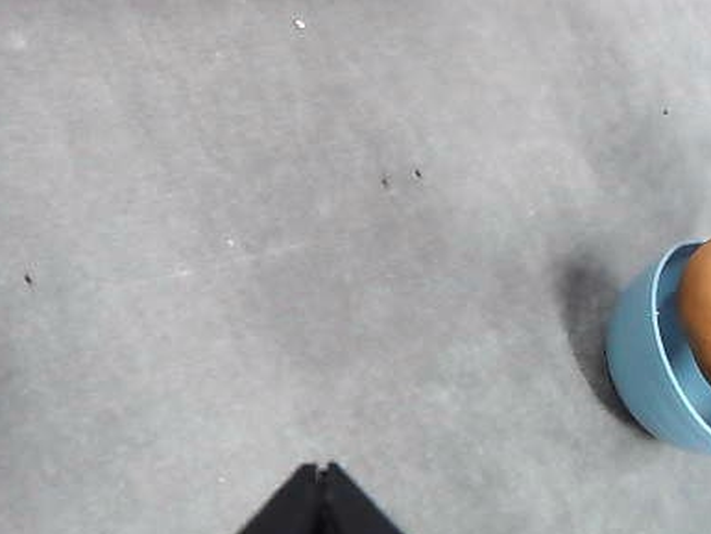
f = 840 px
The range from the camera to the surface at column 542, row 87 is 0.541 metres.
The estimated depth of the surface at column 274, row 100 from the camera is 0.416 metres.
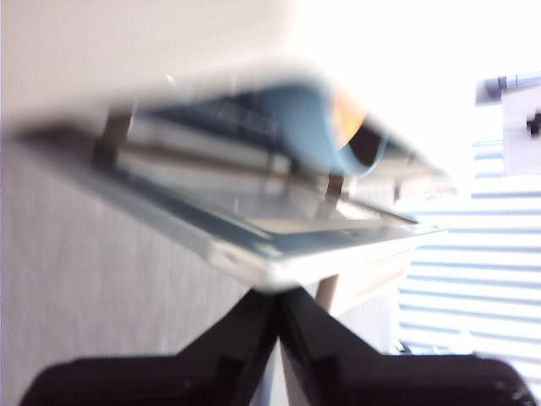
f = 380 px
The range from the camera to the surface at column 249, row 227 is 0.137 metres.
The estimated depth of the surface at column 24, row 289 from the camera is 0.221 metres.
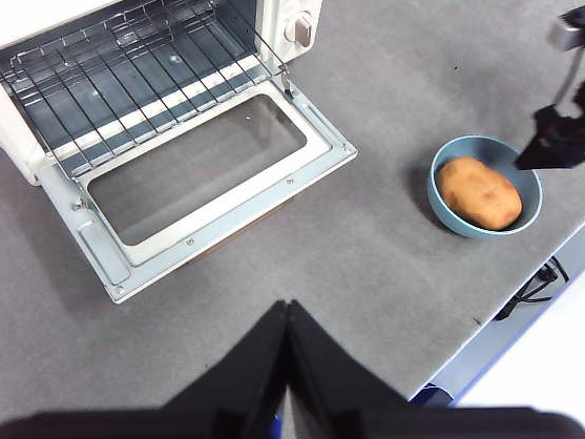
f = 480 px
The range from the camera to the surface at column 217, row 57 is 0.574 metres.
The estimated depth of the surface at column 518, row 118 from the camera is 0.628 metres.
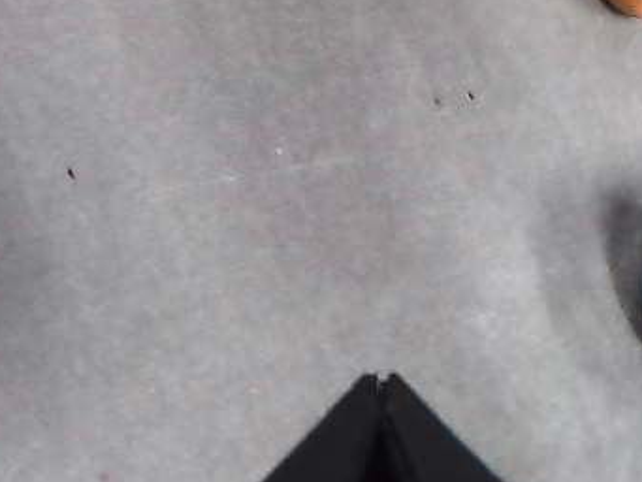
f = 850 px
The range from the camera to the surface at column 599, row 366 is 0.440 metres.
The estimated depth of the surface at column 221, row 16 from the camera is 0.381 metres.
